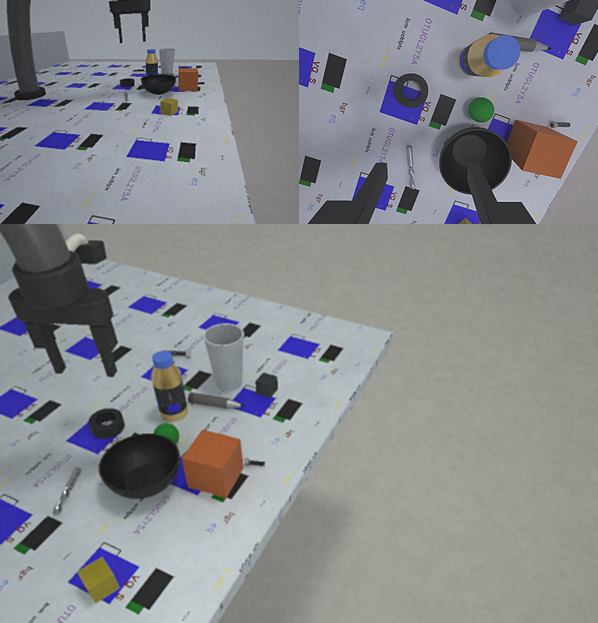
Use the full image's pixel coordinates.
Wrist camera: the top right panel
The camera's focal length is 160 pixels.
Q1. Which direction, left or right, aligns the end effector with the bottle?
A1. Right

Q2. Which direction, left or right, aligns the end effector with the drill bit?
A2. Left

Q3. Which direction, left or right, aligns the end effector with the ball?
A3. Right

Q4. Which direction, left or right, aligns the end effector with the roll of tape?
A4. Left

